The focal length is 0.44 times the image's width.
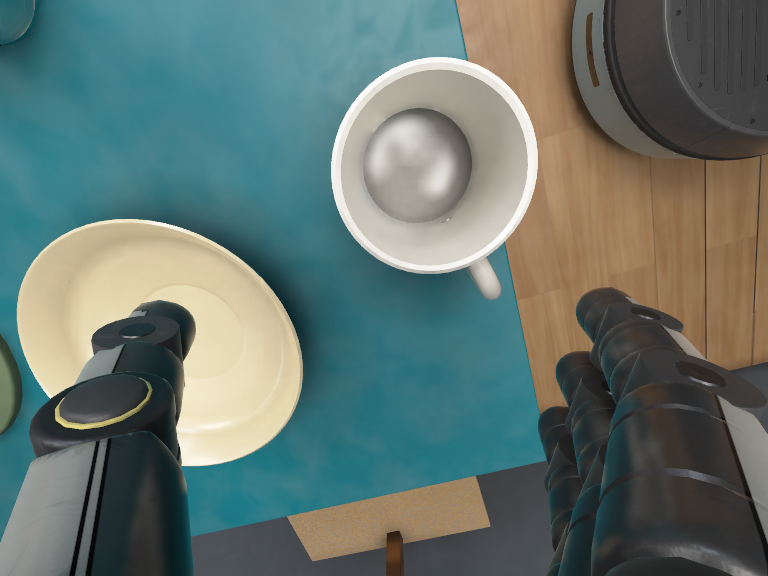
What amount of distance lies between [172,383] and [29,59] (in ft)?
0.880

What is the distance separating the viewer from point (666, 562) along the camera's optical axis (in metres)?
0.041

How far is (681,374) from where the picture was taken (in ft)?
0.262

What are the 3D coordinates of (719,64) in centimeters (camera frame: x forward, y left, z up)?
(62.0, -58.7, 39.1)

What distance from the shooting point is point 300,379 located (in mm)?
255

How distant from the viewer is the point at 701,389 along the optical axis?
7.3cm

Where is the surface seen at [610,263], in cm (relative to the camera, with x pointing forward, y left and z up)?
(105.9, -67.7, 7.3)

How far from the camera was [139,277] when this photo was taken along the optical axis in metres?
0.267

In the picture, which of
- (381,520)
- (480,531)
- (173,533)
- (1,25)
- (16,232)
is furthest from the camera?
(480,531)

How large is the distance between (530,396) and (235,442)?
9.98 inches

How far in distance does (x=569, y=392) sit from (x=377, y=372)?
18.6cm

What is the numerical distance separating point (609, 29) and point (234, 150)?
2.632ft

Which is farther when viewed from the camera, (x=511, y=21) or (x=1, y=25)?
(x=511, y=21)

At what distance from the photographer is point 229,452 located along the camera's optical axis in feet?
0.940

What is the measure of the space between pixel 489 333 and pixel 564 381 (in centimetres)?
14.4

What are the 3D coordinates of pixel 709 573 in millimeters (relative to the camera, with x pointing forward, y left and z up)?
(39, -36, -31)

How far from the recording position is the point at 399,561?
0.722 metres

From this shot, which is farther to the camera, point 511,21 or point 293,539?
point 293,539

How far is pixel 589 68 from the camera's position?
2.542 feet

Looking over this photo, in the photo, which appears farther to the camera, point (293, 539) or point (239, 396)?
point (293, 539)

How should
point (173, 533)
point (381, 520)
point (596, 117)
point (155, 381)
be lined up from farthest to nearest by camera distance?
point (596, 117), point (381, 520), point (155, 381), point (173, 533)

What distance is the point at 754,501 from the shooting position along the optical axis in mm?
48

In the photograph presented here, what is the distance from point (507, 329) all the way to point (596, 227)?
919 millimetres
